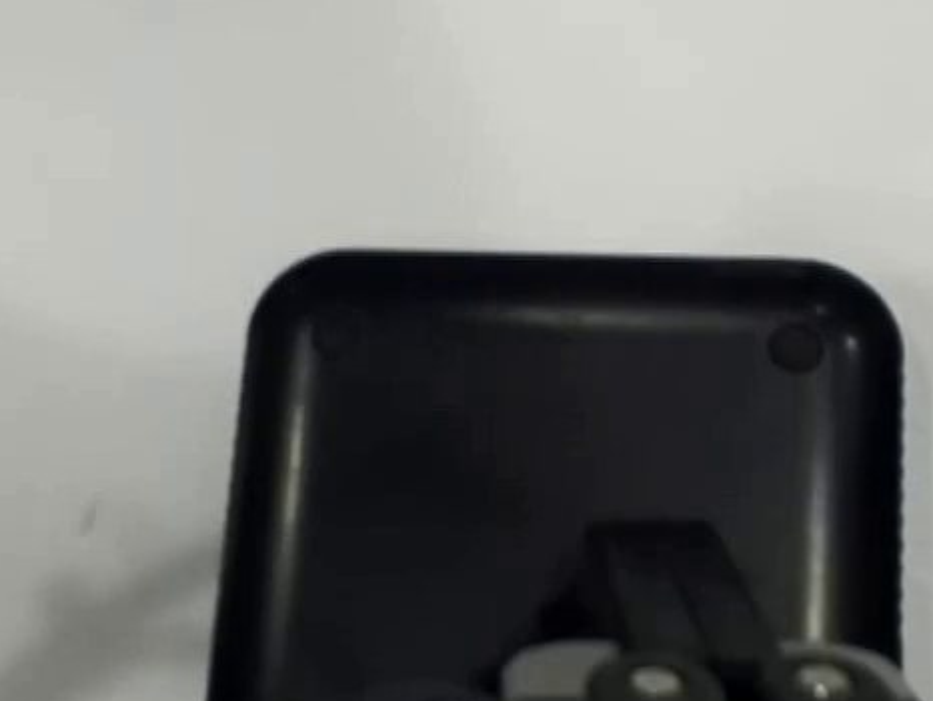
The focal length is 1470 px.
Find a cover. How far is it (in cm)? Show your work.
Location: (471, 437)
Endpoints: (226, 522), (902, 530)
Apparent size = √((902 − 226)² + (530 − 522)²) = 676 px
True size ≈ 8.4 cm
Depth = focal length × true size ÷ apparent size = 1470 × 8.4 ÷ 676 = 18.3 cm
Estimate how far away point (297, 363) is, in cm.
19.2
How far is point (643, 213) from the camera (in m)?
0.200
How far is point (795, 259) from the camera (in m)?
0.187
